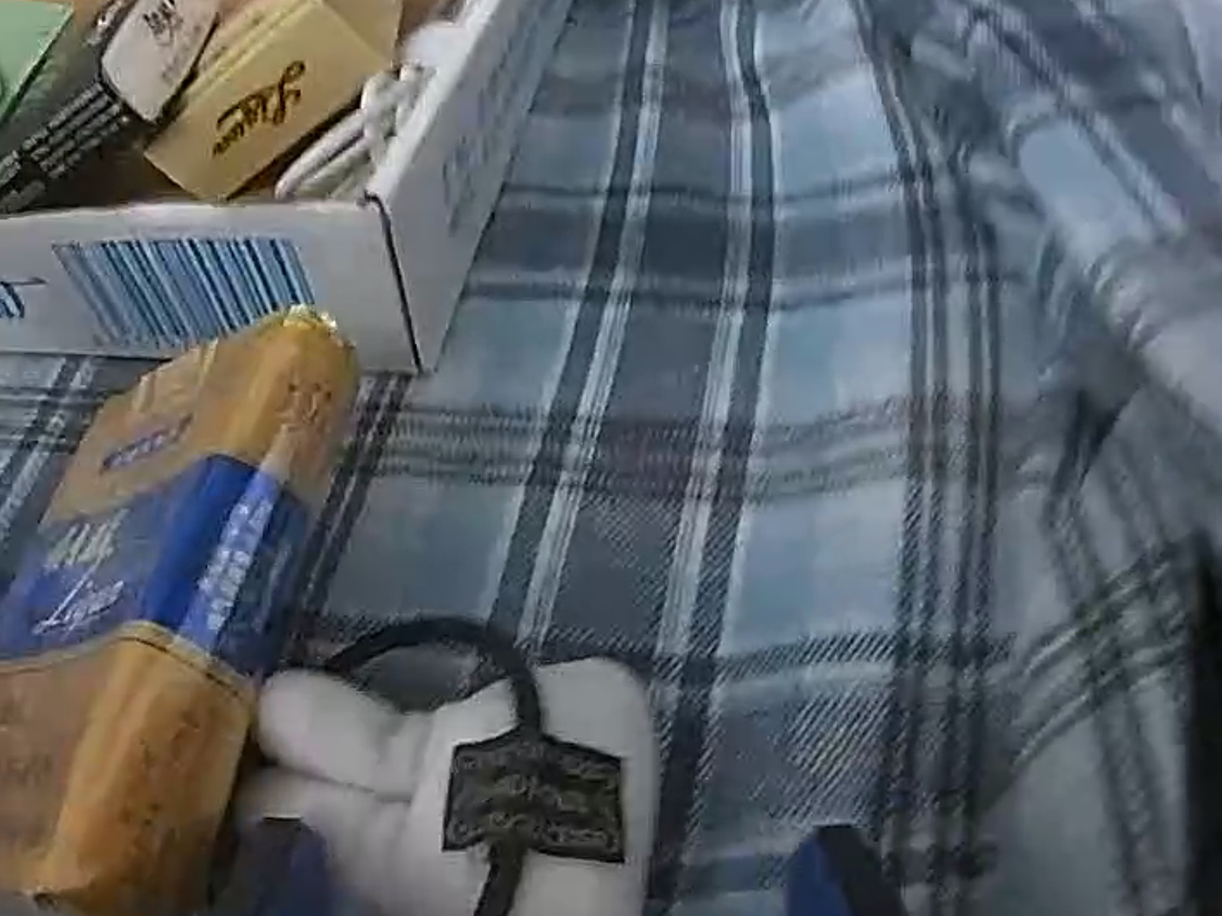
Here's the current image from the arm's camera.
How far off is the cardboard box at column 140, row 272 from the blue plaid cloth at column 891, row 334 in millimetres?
~130 mm.
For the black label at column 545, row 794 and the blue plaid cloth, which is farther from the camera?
The blue plaid cloth.
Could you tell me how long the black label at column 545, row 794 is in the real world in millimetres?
~20 mm.
